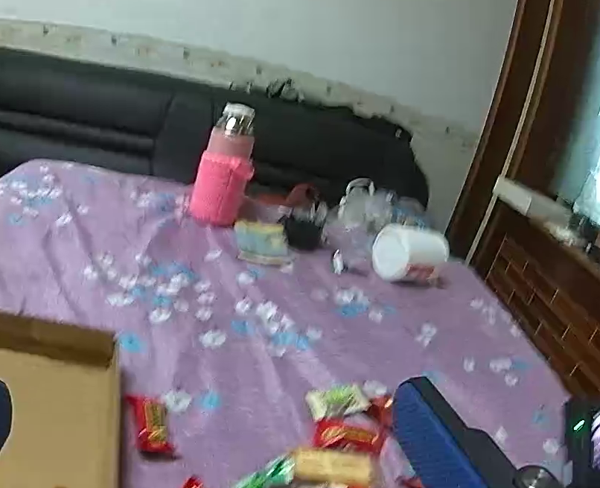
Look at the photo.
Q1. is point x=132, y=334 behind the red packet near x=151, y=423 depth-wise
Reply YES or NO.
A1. YES

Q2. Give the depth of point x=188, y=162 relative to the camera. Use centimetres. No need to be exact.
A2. I'd say 154 centimetres.

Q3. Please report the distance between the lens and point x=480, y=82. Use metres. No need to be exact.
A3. Roughly 1.96 metres.

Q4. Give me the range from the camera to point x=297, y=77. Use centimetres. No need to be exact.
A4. Close to 181 centimetres.

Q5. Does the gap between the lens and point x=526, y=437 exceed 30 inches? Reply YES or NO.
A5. NO

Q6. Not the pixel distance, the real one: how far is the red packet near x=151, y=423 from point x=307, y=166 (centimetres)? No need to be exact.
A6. That's roughly 145 centimetres.

